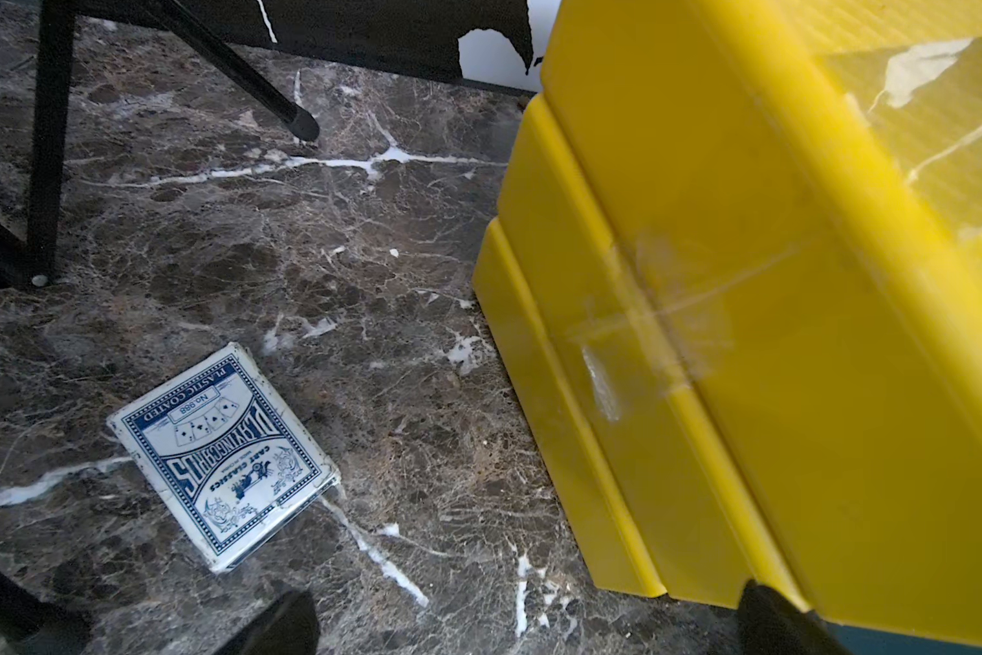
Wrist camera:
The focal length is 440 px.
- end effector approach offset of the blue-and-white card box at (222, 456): 11.2 cm
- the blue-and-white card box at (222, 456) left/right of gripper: left
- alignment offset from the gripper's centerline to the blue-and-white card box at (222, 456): 15.0 cm left / 5.1 cm down
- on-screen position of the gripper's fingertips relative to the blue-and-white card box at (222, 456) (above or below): below
